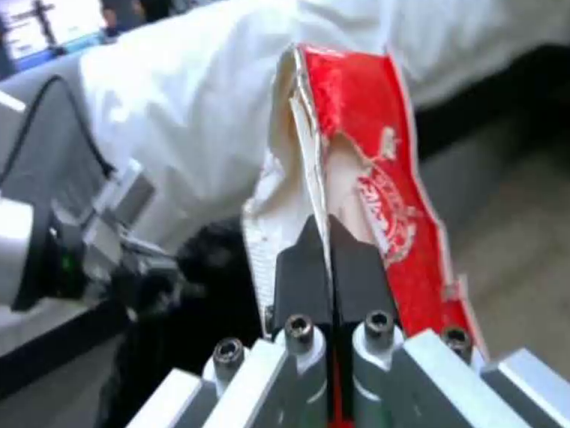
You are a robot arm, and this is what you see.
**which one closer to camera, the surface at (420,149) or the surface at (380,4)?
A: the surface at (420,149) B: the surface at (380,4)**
B

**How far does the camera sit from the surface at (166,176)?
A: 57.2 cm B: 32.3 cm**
A

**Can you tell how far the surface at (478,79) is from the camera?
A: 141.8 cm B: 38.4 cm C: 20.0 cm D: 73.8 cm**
D

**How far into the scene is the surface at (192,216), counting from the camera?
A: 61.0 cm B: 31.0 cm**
A

